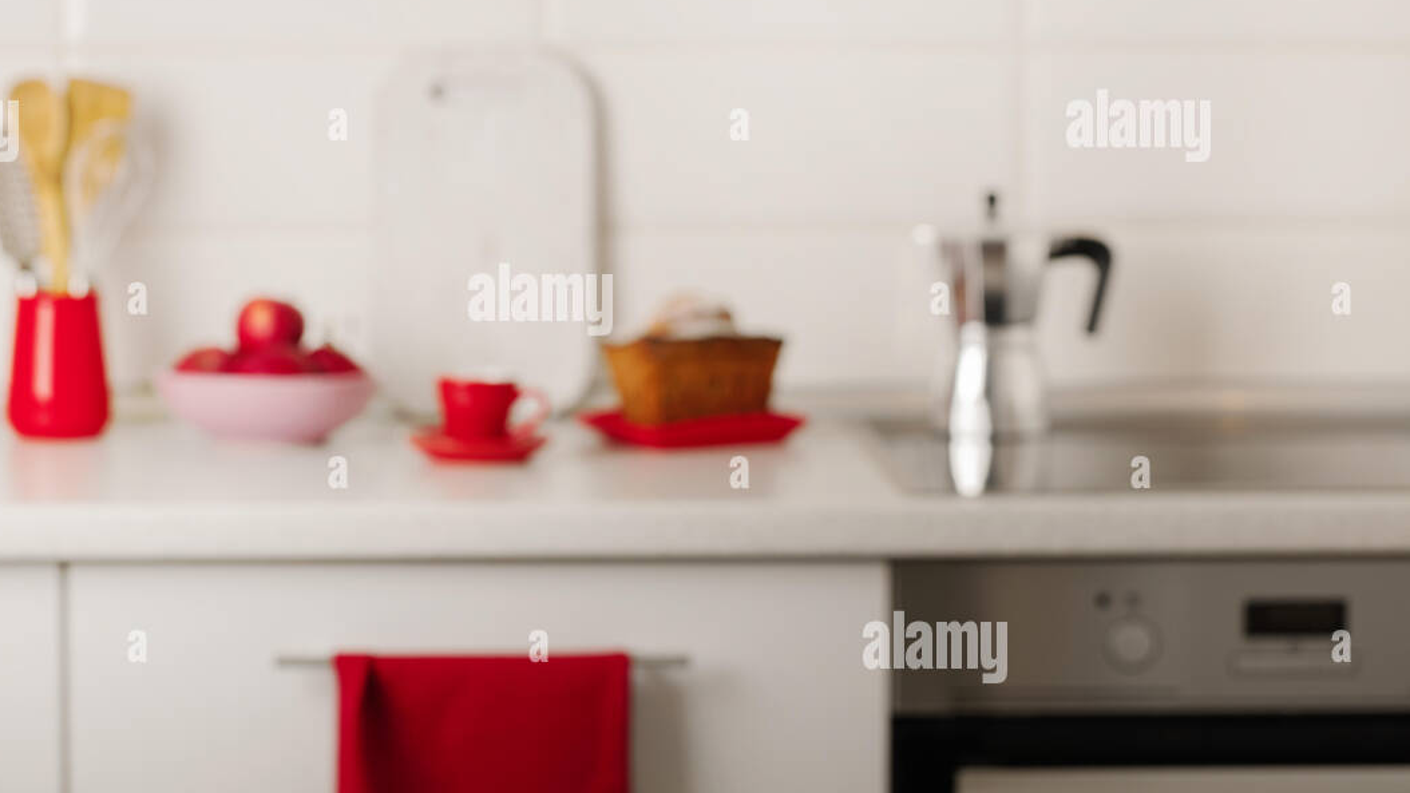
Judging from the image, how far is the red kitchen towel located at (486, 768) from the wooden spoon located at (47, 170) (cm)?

around 67.9 cm

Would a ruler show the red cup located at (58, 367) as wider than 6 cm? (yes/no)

yes

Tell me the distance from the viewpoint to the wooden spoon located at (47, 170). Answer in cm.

around 215.4 cm

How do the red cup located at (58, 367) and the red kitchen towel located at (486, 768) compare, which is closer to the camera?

the red kitchen towel

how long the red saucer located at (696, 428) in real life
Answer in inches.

around 7.2 in

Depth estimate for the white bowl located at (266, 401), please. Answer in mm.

around 2036 mm

